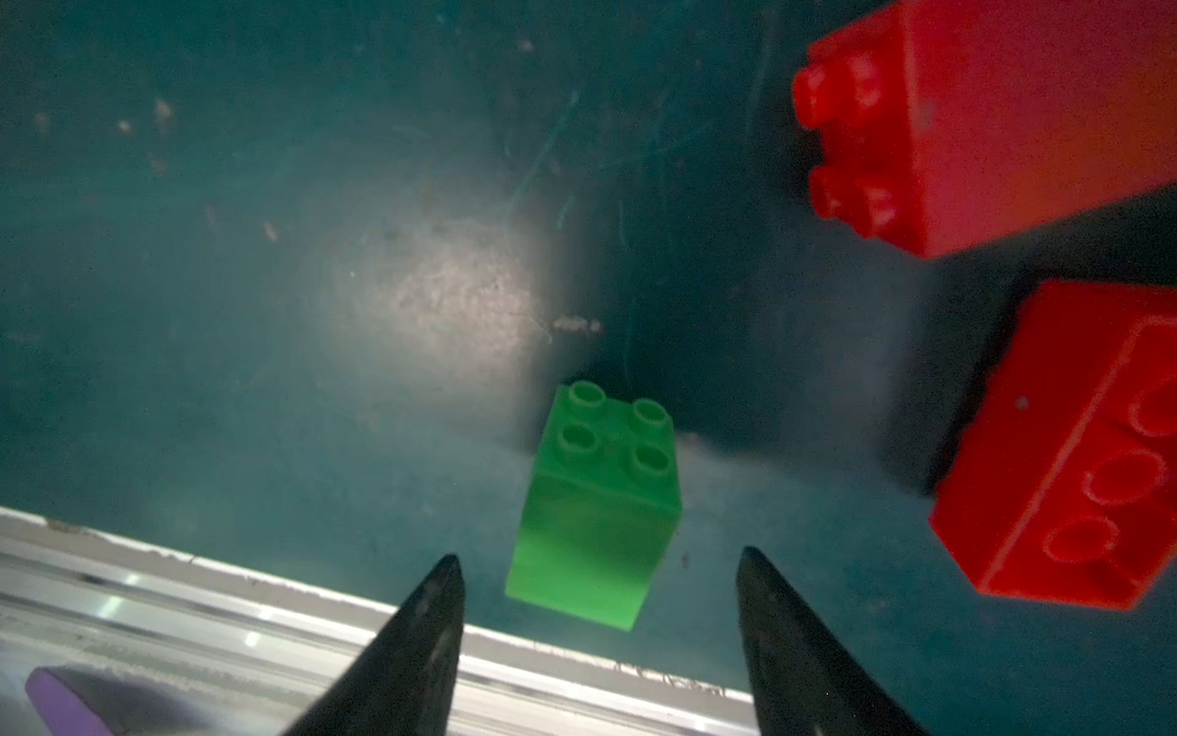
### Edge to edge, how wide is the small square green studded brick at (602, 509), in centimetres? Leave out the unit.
3.1

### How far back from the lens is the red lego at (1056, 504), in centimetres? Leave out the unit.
8.5

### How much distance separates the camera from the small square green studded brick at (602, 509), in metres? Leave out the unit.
0.085

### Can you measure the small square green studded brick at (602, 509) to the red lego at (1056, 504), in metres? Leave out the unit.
0.094

